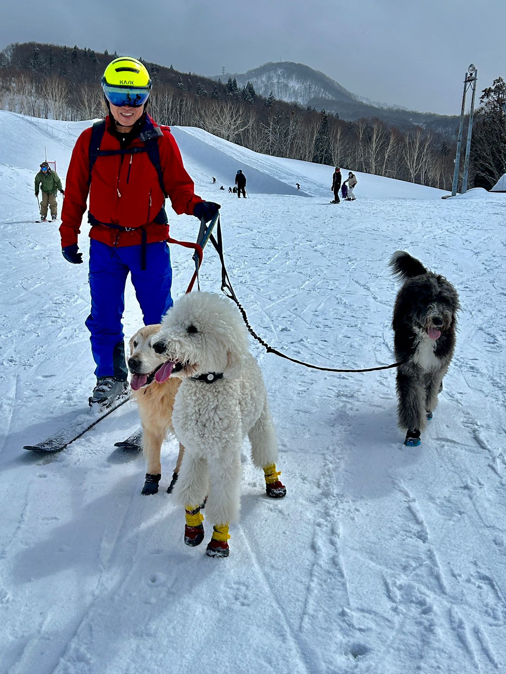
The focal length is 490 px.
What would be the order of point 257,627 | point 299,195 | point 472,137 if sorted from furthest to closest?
1. point 472,137
2. point 299,195
3. point 257,627

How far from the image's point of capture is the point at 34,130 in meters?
38.4

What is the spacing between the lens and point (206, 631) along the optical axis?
79.9 inches

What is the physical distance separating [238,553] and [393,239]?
37.2ft

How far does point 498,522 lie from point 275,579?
4.08ft

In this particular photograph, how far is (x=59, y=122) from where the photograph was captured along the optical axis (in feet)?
154

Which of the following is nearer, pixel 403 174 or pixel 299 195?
pixel 299 195

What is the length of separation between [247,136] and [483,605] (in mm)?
71799

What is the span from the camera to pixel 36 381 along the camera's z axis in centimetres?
450

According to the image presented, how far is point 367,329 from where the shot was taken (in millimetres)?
6096

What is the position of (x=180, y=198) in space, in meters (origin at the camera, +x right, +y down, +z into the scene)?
(-0.52, -0.99, 3.43)

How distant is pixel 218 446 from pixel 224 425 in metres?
0.10

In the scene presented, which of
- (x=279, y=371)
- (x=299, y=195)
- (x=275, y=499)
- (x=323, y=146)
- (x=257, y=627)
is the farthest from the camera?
(x=323, y=146)

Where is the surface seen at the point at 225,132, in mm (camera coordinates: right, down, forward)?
(-3660, -27582, 64085)

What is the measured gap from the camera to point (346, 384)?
4498mm

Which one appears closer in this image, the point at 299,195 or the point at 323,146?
the point at 299,195

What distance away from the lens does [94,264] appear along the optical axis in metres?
3.48

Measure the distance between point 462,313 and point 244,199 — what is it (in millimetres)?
18022

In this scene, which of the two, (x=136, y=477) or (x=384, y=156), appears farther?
(x=384, y=156)

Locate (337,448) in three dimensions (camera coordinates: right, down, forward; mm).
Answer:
(590, 771, 3431)

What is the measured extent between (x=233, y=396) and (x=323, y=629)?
3.42ft

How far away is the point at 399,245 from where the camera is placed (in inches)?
464

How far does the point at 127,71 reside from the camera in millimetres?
3051
